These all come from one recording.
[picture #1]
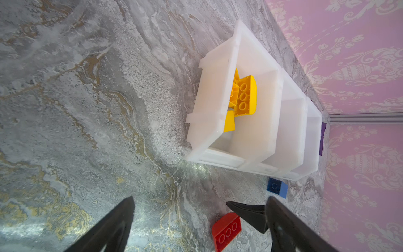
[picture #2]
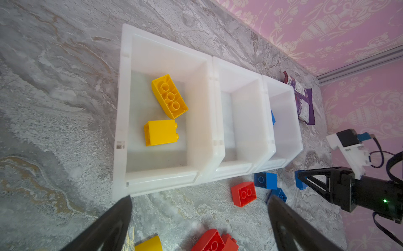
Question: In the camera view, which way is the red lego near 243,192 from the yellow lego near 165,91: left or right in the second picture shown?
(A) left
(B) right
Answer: (B) right

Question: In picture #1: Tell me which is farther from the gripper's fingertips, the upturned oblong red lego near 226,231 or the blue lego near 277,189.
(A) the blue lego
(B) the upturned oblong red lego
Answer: (A) the blue lego

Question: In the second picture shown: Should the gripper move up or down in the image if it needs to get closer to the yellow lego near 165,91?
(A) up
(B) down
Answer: (A) up

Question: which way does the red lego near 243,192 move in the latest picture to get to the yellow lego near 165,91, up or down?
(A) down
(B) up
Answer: (B) up

